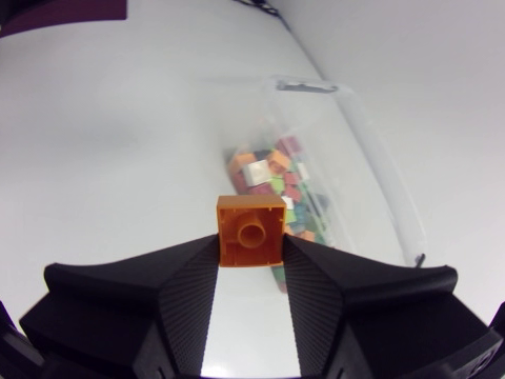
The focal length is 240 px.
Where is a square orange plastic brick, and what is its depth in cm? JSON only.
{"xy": [250, 214], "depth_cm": 11.0}
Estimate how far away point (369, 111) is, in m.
0.595
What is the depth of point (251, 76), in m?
0.516
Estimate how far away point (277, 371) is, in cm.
27.3
